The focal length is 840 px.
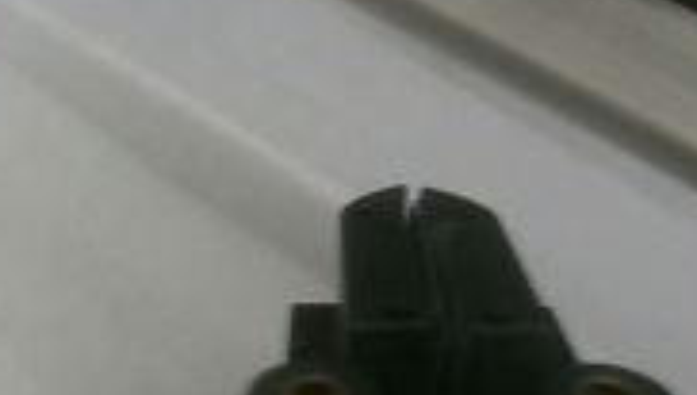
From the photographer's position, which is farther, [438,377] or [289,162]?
[289,162]

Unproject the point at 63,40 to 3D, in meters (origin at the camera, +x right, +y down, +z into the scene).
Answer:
(-0.066, -0.036, 0.193)

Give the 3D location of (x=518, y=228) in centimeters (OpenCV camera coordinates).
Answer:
(3.5, 0.6, 17.3)

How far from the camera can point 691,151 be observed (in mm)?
188

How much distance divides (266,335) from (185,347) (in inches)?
0.59

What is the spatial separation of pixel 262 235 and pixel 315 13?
6.4cm

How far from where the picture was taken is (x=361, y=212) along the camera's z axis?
103 millimetres

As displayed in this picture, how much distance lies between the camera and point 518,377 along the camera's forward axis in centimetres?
7.7

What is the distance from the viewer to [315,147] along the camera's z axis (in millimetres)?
181

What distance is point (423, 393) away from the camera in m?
0.079

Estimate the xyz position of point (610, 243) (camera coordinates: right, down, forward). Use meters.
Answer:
(0.054, 0.010, 0.173)

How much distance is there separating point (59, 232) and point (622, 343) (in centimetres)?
11.2

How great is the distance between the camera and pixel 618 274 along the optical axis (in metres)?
0.169

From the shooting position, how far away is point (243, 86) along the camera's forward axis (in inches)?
7.43

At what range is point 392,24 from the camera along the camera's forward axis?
204mm

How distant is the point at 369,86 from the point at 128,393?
0.285 ft

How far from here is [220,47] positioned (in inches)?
7.69

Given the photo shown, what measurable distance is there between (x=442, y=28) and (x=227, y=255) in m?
0.080

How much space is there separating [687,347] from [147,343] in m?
0.103
